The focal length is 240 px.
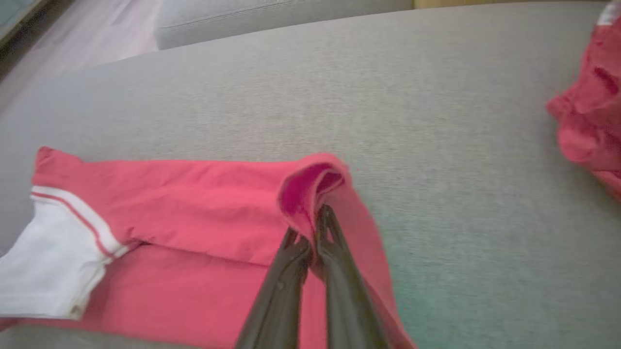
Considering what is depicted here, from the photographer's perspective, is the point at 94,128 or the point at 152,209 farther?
the point at 94,128

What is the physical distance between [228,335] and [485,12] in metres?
0.42

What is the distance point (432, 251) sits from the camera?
0.525ft

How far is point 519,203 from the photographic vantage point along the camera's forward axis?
16.2 centimetres

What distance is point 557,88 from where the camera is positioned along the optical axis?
0.20 m

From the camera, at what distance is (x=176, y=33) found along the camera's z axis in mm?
494

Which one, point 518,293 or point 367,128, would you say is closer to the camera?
point 518,293

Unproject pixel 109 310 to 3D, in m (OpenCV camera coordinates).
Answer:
(-0.159, 0.092, 0.182)

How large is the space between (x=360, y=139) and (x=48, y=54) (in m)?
2.31

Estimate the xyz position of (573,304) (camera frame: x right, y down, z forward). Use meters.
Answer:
(0.159, 0.067, 0.135)

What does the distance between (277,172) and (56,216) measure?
0.22 meters

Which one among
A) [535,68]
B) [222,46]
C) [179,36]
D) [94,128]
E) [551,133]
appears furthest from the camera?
[179,36]

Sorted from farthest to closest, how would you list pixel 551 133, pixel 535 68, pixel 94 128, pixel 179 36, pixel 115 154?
pixel 179 36 > pixel 94 128 > pixel 115 154 > pixel 535 68 > pixel 551 133

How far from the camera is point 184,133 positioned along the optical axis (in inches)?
9.77

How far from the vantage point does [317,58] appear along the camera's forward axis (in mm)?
266

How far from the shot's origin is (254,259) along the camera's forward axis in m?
0.17

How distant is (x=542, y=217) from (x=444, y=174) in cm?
6.8

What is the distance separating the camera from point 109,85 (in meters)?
0.34

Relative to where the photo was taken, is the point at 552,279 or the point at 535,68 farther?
the point at 535,68

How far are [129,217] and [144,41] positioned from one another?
147.3cm

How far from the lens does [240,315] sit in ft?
0.53

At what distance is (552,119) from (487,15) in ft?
0.56

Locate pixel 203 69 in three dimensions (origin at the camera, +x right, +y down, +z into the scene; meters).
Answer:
(-0.138, -0.159, 0.303)
